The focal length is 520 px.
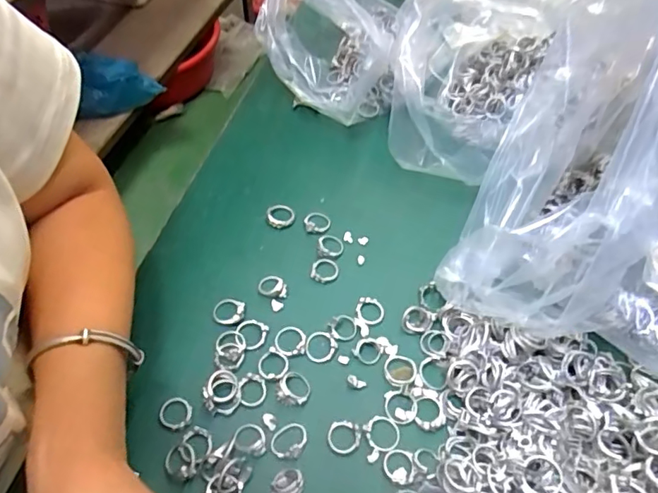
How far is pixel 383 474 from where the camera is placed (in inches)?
12.68

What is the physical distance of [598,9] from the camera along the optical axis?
0.34 meters

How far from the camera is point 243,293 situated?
0.39 metres

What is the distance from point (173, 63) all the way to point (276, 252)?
3.968 ft

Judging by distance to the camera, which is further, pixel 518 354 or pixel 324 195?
pixel 324 195

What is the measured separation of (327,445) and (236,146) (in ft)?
0.89

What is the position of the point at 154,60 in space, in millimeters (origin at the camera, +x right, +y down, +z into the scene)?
(-490, -525, 1440)

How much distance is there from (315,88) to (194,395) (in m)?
0.28

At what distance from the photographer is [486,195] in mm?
359

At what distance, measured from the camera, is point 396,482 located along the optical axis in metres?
0.32

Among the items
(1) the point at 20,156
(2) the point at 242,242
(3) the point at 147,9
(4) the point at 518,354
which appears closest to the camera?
(1) the point at 20,156

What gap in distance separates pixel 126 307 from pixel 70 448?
0.12 m

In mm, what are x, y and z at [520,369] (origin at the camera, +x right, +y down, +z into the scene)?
(126, 81, 351)

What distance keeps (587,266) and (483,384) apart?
0.326 ft

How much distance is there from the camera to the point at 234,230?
0.42m

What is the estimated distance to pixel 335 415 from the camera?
1.114ft

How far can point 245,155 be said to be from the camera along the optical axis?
46.4 centimetres

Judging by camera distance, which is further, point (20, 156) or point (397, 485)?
point (397, 485)

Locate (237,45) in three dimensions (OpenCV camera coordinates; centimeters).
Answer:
(-28.8, -63.4, 161.8)

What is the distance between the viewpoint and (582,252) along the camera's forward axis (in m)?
0.29

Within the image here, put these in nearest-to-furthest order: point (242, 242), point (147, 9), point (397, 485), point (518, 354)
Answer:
point (397, 485), point (518, 354), point (242, 242), point (147, 9)

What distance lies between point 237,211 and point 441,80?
23.7 cm

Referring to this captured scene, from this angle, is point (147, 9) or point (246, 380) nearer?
point (246, 380)
